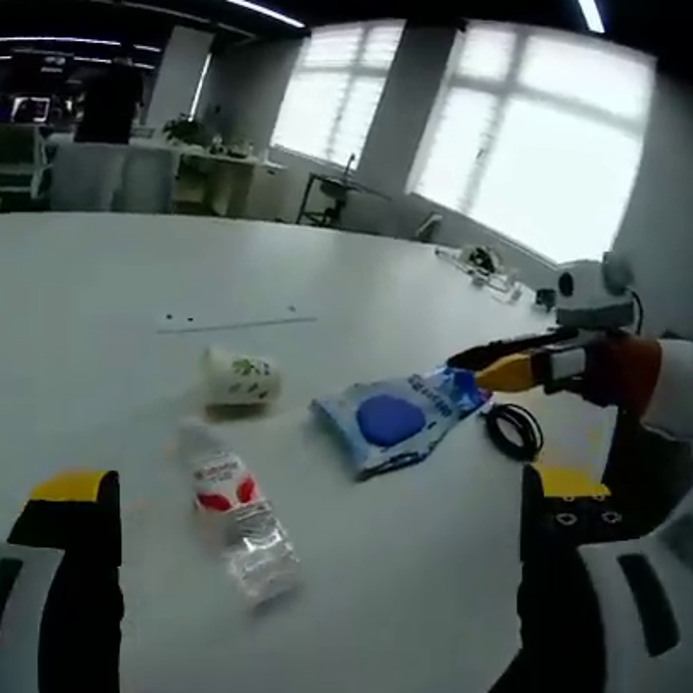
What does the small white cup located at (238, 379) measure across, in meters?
0.058 meters

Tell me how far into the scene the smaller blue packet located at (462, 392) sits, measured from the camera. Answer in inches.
21.6 inches

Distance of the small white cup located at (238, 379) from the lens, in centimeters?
36.9 centimeters

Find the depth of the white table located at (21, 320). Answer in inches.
14.8 inches

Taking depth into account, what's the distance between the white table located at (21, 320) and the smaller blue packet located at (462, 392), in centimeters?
68.6 centimeters

